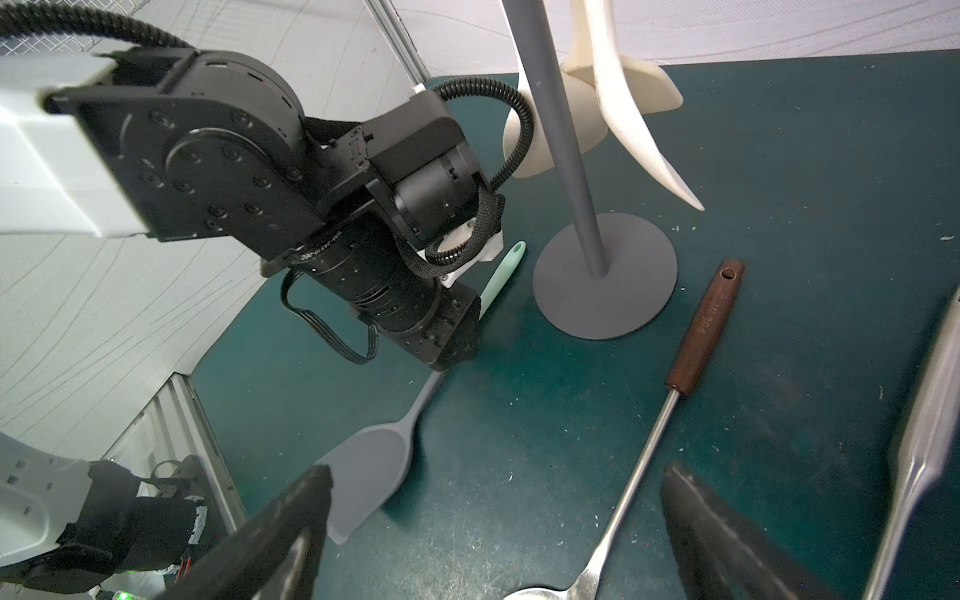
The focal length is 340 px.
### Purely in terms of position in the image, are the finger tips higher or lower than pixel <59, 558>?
In the image, the finger tips appear higher than pixel <59, 558>.

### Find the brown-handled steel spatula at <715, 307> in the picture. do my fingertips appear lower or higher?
In the picture, the fingertips appear lower than the brown-handled steel spatula at <715, 307>.

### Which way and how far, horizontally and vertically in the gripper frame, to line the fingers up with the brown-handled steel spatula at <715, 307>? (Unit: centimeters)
The gripper should go 17.7 cm right and 4.3 cm down.

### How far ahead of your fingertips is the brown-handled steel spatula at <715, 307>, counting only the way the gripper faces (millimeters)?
176 mm along the approach axis.

